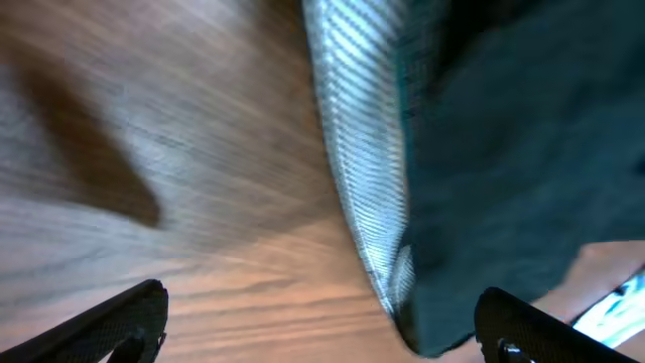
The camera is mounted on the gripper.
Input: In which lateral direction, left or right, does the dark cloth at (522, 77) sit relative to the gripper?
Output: right
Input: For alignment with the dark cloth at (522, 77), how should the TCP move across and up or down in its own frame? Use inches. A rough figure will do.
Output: right: 3 in and up: 2 in
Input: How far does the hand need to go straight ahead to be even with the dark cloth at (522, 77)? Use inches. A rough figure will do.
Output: about 2 in
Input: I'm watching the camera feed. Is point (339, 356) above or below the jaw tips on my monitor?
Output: below
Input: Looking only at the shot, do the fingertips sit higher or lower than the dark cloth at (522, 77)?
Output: lower
